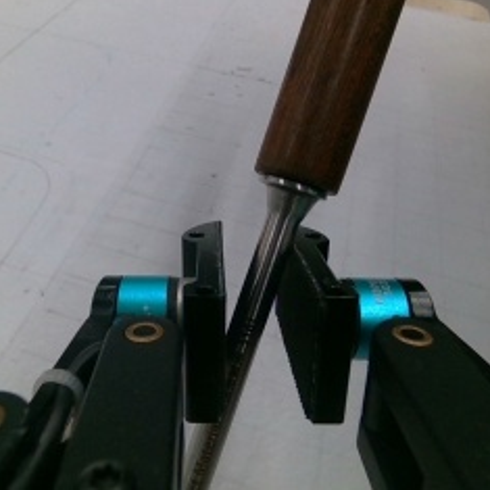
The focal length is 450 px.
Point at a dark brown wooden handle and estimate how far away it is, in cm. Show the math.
Location: (351, 15)
Edge pixels: (287, 66), (370, 94)
Size in the image = sqrt((370 - 287)**2 + (94 - 66)**2) = 88 px
Actual size ~ 1.6 cm
Depth = focal length * actual size / size in the image = 450 * 1.6 / 88 = 8.2 cm
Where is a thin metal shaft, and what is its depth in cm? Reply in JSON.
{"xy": [292, 197], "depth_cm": 8.6}
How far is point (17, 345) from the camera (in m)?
0.181
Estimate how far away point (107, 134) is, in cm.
27.2
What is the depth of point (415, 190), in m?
0.260
